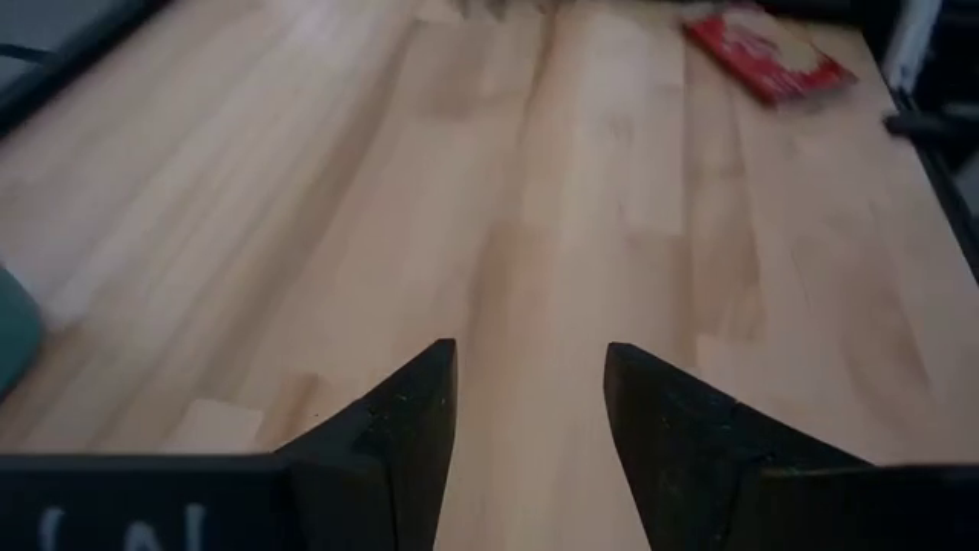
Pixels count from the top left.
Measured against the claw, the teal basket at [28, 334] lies left.
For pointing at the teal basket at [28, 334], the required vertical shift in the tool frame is down.
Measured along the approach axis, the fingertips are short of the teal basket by 0.149 m.
